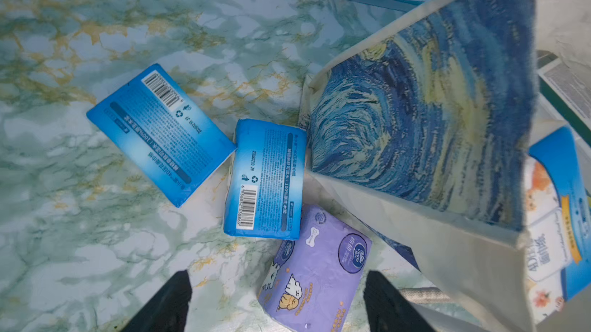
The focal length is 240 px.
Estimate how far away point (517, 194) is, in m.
0.118
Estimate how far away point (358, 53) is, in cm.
27.2
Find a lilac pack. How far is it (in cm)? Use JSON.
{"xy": [308, 290], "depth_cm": 29.4}
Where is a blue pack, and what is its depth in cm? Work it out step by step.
Position in the image: (148, 117)
Endpoints: (120, 88), (208, 176)
Size in pixels = sqrt((208 - 120)^2 + (176 - 88)^2) = 124 px
Actual size ≈ 12.9 cm
Depth = focal length * actual size / size in pixels = 240 * 12.9 / 124 = 25.0 cm
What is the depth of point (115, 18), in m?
0.331
